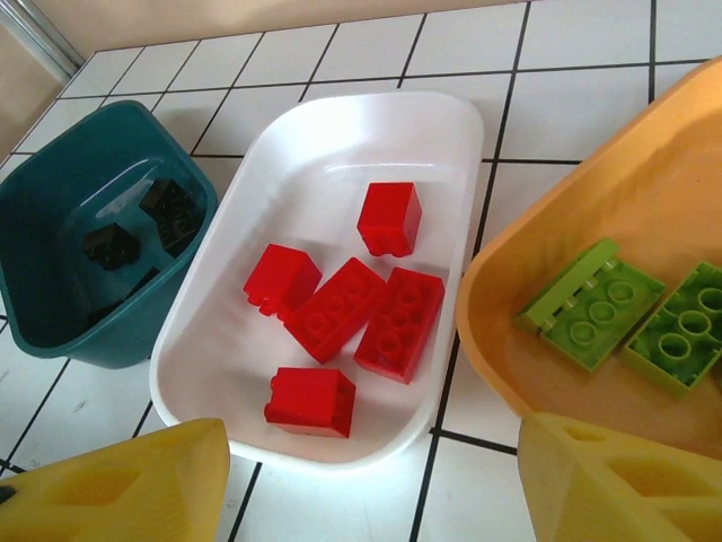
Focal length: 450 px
To reach the orange tub @ (648, 191), which way would the red lego @ (389, 350) need to slide across the image, right or left?

right

Down or up in the picture: which way must the red lego @ (389, 350) go to end up at the orange tub @ (648, 191)?

up

